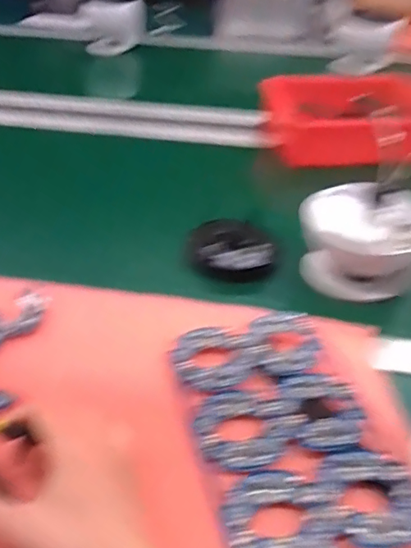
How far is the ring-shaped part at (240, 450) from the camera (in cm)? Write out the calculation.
Endpoints: (193, 431), (293, 431)
Physical span: about 7.6 cm
Apparent span = 293 - 193 = 100 px
Focal length: about 500 px
Distance = focal length * physical span / apparent span = 500 * 7.6 / 100 = 38.0 cm
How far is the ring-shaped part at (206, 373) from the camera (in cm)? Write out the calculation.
Endpoints: (170, 357), (252, 358)
Physical span: about 7.1 cm
Apparent span = sqrt((252 - 170)^2 + (358 - 357)^2) = 82 px
Distance = focal length * physical span / apparent span = 500 * 7.1 / 82 = 43.3 cm
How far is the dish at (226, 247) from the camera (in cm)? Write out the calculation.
Endpoints: (186, 250), (277, 250)
Physical span: about 10.5 cm
Apparent span = 277 - 186 = 91 px
Distance = focal length * physical span / apparent span = 500 * 10.5 / 91 = 57.7 cm
